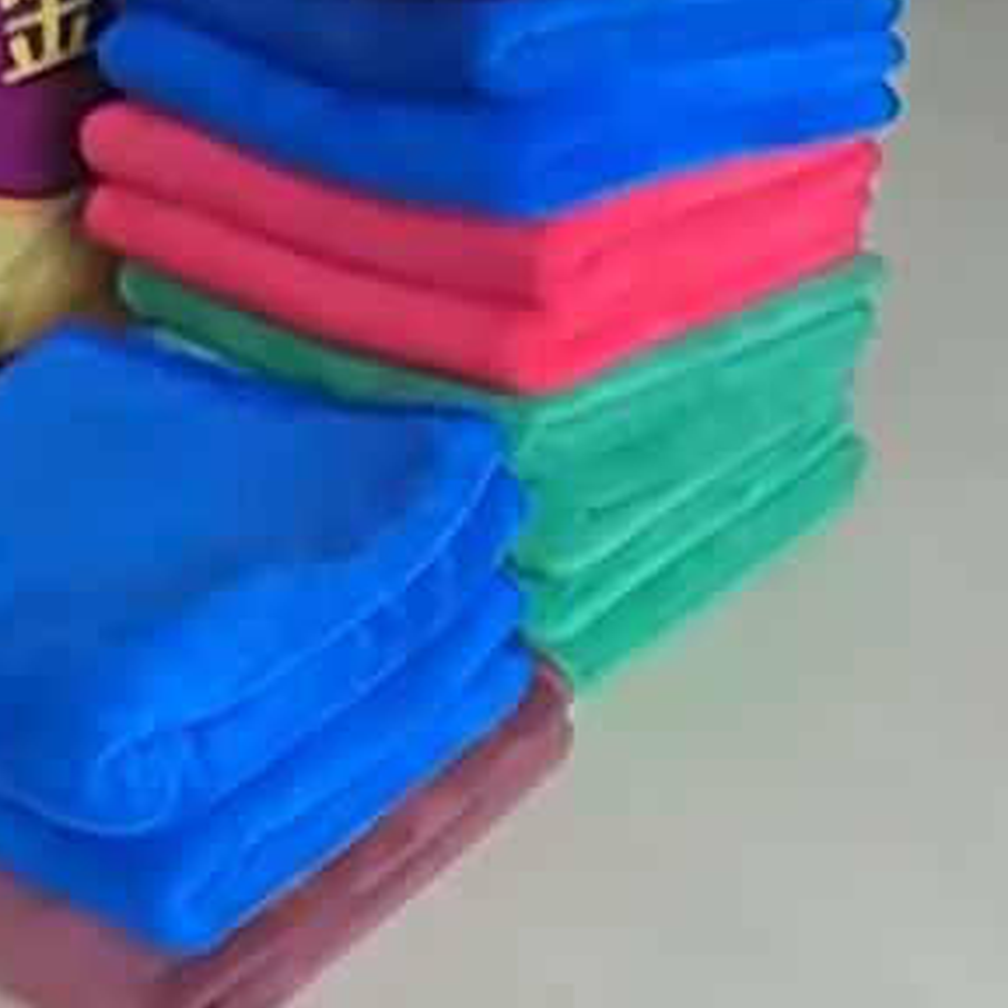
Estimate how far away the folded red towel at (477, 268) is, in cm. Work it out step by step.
Edges: (84, 207), (856, 253)
Actual span ≈ 23.1 cm
Span in pixels = √((856 − 84)² + (253 − 207)²) = 773 px
Focal length ≈ 2150 px
Distance = focal length × actual span ÷ span in pixels = 2150 × 23.1 ÷ 773 = 64.2 cm
